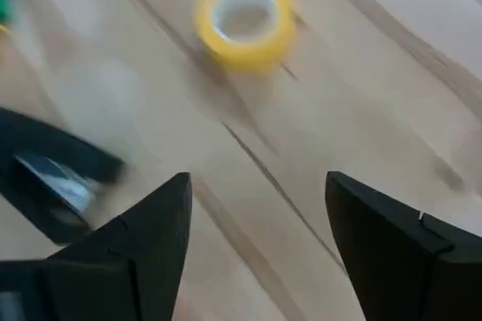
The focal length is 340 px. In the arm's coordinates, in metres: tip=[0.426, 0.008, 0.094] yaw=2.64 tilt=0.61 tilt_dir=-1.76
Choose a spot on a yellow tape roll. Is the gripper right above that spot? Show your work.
Yellow tape roll: pixel (245, 12)
Where the gripper would land: (288, 201)
Gap right in the image ≈ -0.026 m
Gap up in the image ≈ 0.132 m
Image right, in the arm's axes = (cos(yaw), sin(yaw)) = (cos(2.64), sin(2.64)) = (-0.877, 0.481)
Image up, in the arm's axes = (-sin(yaw), cos(yaw)) = (-0.481, -0.877)
Move = gap right · image right + gap up · image up = -0.026 · (-0.877, 0.481) + 0.132 · (-0.481, -0.877) = (-0.041, -0.128) m
Target = tip + move = (0.426, 0.008) + (-0.041, -0.128) = (0.385, -0.120) m
Distance to move = √((-0.041)² + (-0.128)²) = 0.134 m
Lined up (within 0.02 m)? 0.134 ≥ 0.02, so no
